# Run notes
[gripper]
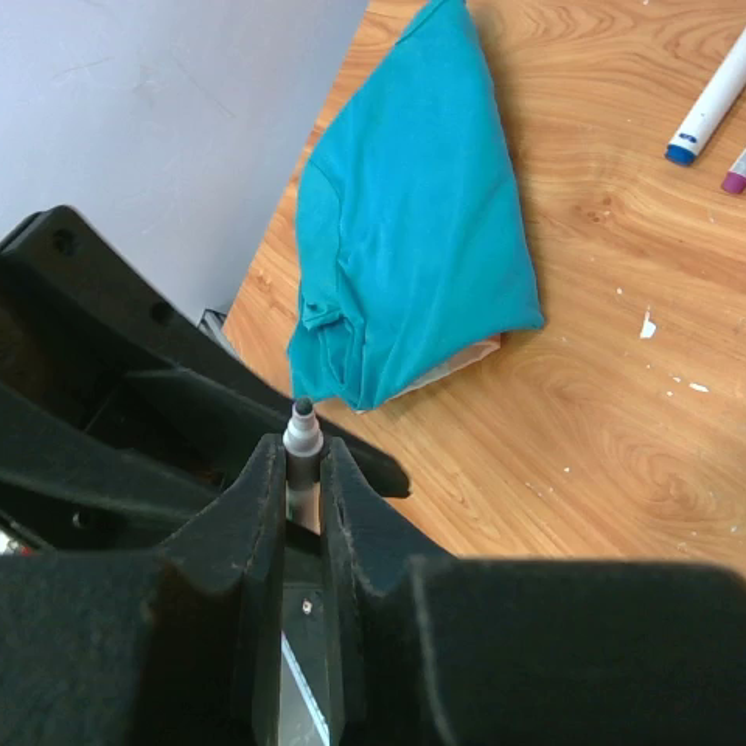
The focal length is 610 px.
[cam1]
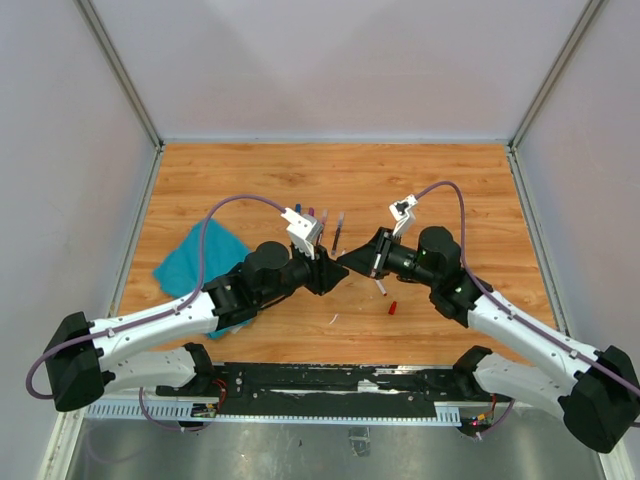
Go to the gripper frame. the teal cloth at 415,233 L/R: right
